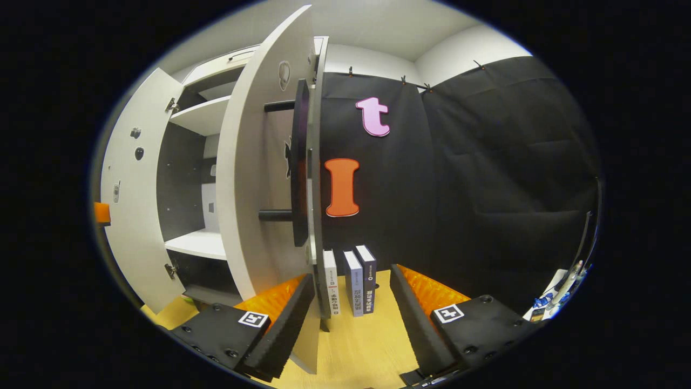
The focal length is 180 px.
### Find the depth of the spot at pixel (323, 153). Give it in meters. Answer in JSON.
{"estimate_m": 0.799}

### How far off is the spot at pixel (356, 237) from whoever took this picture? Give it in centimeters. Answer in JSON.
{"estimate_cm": 85.2}

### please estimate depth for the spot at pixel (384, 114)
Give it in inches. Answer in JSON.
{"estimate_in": 33.7}

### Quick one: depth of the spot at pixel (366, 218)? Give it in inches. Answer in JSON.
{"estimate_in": 33.6}

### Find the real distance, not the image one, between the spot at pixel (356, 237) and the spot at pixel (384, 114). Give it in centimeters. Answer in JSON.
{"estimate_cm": 78.7}

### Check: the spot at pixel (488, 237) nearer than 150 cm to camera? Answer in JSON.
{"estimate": true}

